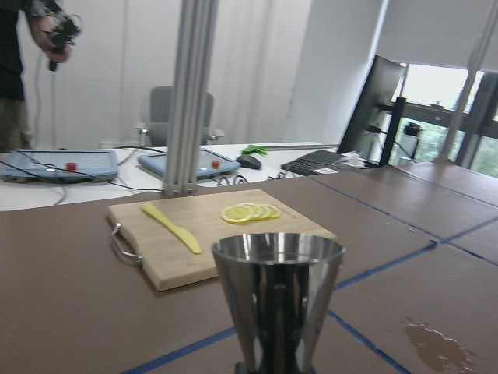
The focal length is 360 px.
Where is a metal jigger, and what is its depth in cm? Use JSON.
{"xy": [277, 276], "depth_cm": 18.0}
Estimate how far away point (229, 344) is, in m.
0.39
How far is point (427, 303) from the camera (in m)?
0.51
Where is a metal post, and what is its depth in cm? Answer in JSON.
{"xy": [196, 33], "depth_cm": 63.1}
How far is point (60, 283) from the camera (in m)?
0.44
